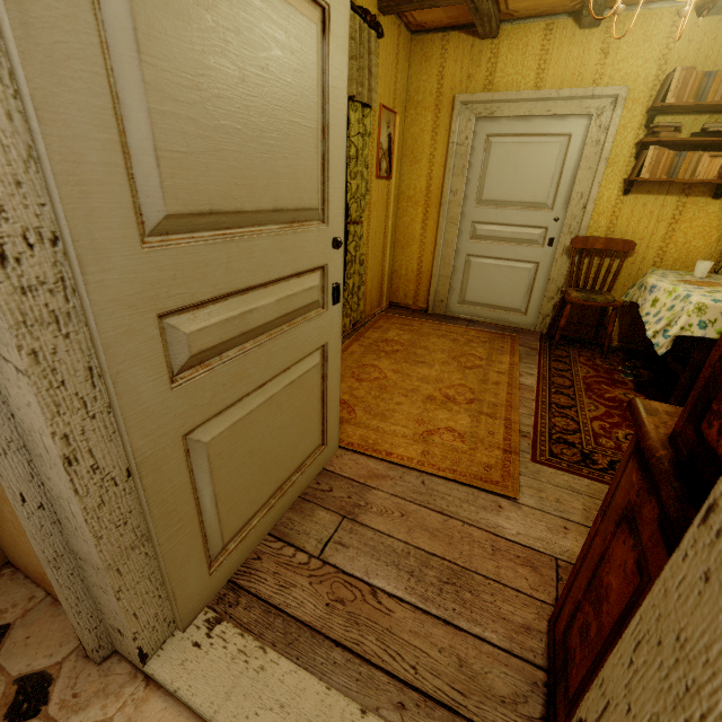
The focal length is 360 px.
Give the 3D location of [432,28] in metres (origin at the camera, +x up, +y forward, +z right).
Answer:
(3.36, 3.65, 0.72)

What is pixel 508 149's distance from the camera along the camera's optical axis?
12.4ft

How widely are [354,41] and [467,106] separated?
67.9 inches

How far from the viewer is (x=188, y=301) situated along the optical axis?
37.7 inches

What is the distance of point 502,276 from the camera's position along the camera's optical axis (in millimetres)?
4273

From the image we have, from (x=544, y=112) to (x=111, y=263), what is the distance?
4225 mm

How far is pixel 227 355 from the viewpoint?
1.15 m

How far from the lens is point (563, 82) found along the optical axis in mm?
3379

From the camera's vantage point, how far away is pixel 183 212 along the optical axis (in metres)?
0.89

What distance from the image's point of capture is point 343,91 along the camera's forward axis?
138 cm

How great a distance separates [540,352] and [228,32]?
361cm

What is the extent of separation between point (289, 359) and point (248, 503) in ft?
1.94

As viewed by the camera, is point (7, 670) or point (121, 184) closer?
point (121, 184)

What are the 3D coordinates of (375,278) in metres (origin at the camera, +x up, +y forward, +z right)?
(0.99, 4.31, 0.17)

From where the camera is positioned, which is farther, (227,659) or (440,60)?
(440,60)

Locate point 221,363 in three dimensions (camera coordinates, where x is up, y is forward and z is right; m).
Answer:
(-0.01, 1.12, -0.43)

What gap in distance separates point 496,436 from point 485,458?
27cm

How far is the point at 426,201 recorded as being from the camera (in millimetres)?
4277

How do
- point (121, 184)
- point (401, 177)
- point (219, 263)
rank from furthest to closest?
point (401, 177) → point (219, 263) → point (121, 184)

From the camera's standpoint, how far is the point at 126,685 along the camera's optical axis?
1129 millimetres

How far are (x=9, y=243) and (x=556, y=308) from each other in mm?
4289

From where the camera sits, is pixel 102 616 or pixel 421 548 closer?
pixel 102 616

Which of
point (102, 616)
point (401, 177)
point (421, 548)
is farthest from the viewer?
point (401, 177)
